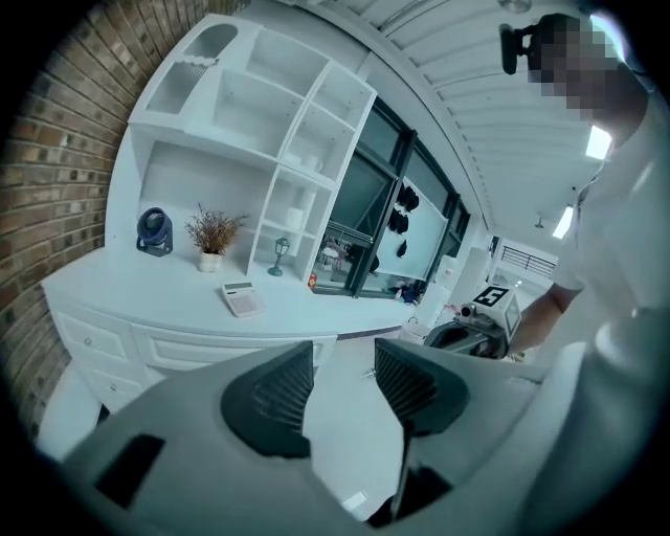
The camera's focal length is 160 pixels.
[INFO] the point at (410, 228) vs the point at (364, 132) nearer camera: point at (364, 132)
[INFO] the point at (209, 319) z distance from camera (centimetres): 33
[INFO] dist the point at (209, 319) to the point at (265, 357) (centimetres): 40
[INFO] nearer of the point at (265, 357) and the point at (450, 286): point at (265, 357)
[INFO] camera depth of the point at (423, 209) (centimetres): 215
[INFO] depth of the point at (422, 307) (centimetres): 230
